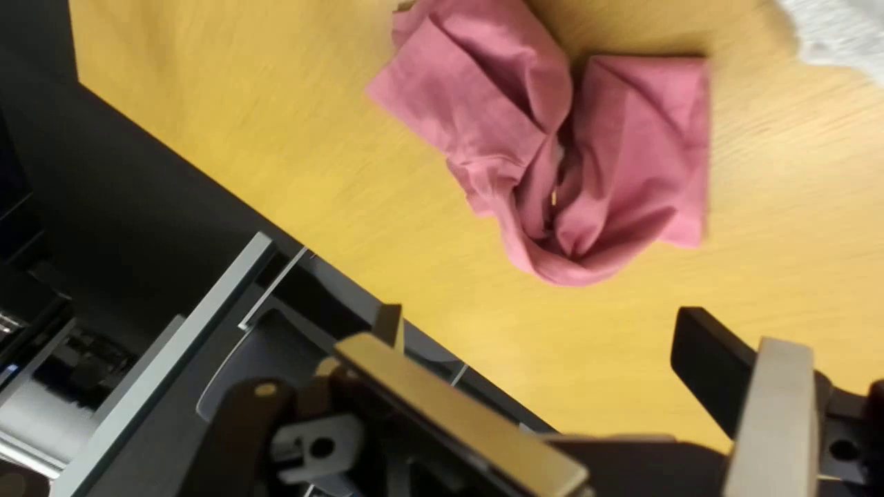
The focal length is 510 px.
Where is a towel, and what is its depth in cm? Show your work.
Location: (578, 163)
Edges: (368, 87), (706, 197)
Apparent size = sqrt((706 - 368)**2 + (197 - 87)**2) = 355 px
True size ~ 25.4 cm
Distance from the camera = focal length * true size / apparent size = 510 * 25.4 / 355 = 36.5 cm
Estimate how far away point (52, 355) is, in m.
3.082
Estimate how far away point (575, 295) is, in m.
0.524
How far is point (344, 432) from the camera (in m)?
0.110
